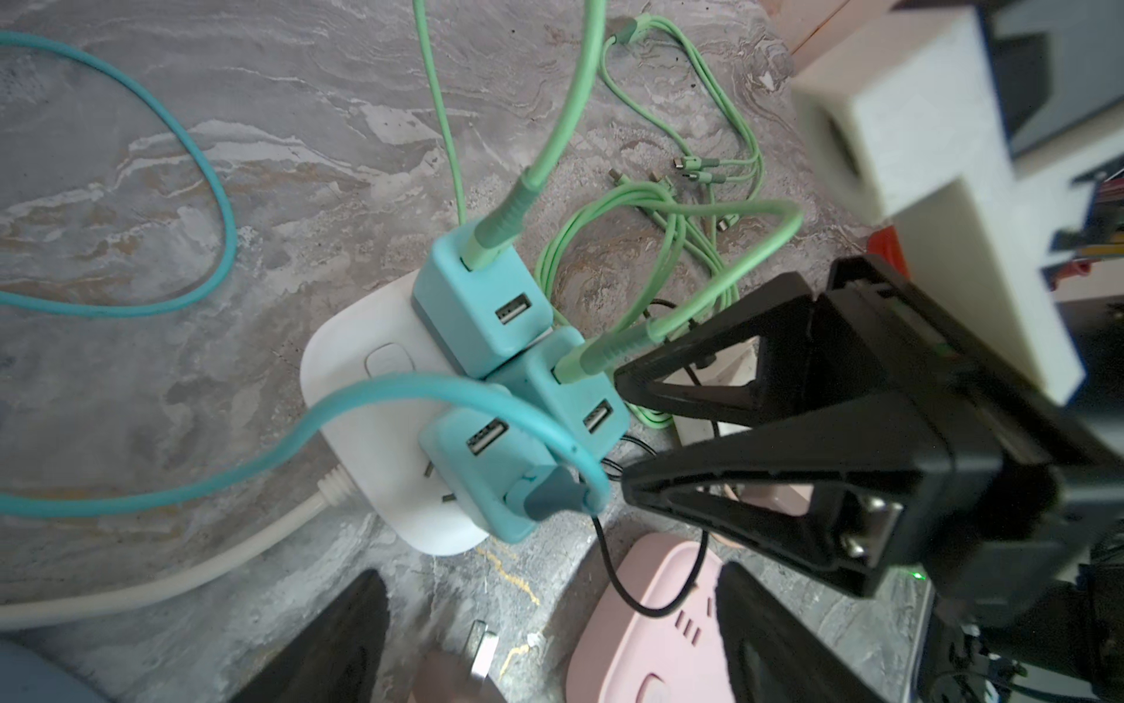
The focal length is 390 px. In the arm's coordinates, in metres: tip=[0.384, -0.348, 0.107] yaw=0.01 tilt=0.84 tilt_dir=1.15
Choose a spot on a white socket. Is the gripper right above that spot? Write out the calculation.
White socket: pixel (365, 364)
Going straight down, the gripper lands at: (476, 547)
Offset right in the picture ≈ -0.045 m
Offset up in the picture ≈ 0.061 m
Picture right, in the arm's axes = (cos(yaw), sin(yaw)) = (cos(0.01), sin(0.01)) = (1.000, 0.010)
Picture up, in the arm's axes = (-sin(yaw), cos(yaw)) = (-0.010, 1.000)
Move = offset right × picture right + offset up × picture up = -0.045 × (1.000, 0.010) + 0.061 × (-0.010, 1.000) = (-0.046, 0.061) m
Target = tip + move = (0.384, -0.348) + (-0.046, 0.061) = (0.338, -0.287) m
Distance to move = √((-0.046)² + 0.061²) = 0.076 m
Lined up (within 0.02 m)? 0.076 ≥ 0.02, so no
